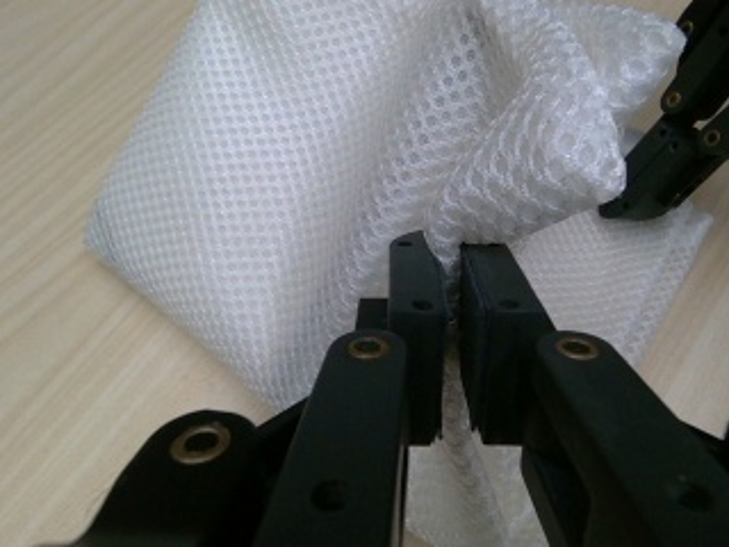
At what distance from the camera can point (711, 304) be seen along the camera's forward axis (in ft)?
0.589

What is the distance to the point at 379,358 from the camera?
73 millimetres

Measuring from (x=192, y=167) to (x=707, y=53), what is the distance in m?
0.174

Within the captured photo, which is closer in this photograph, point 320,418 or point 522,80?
point 320,418

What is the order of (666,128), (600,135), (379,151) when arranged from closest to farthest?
(600,135), (379,151), (666,128)

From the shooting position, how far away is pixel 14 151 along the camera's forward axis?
0.237 meters

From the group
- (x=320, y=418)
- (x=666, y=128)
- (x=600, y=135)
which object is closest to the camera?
(x=320, y=418)

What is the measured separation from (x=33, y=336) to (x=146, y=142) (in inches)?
3.48

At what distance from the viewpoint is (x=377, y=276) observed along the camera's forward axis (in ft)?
0.431

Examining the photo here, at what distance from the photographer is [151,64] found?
256 millimetres

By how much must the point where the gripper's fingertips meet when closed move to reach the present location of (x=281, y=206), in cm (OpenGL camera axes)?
(-4.7, 2.4, -5.3)

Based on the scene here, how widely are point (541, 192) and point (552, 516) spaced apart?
5.3cm

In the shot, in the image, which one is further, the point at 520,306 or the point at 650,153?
the point at 650,153

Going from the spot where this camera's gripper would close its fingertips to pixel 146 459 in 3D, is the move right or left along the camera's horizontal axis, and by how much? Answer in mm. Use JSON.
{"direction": "left", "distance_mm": 45}

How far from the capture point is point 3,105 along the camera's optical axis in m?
0.250

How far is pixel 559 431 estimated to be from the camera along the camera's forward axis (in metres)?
0.062

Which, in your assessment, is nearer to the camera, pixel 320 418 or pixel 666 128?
pixel 320 418

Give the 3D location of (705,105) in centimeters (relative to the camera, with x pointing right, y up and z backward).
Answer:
(12.0, 5.9, -16.3)

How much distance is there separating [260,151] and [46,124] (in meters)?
0.141

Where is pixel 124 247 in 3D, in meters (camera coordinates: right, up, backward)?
(-0.086, 0.009, -0.187)

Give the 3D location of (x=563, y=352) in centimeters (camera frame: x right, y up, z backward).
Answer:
(2.9, -1.1, -6.9)

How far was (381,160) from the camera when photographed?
0.129m

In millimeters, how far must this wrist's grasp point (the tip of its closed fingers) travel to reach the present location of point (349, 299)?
39

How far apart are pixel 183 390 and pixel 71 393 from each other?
0.040 meters

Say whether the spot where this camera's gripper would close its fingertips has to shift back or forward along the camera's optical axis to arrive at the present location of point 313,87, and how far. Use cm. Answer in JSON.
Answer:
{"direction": "forward", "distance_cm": 4.6}

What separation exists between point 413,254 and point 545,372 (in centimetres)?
4.1

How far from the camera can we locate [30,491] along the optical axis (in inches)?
6.85
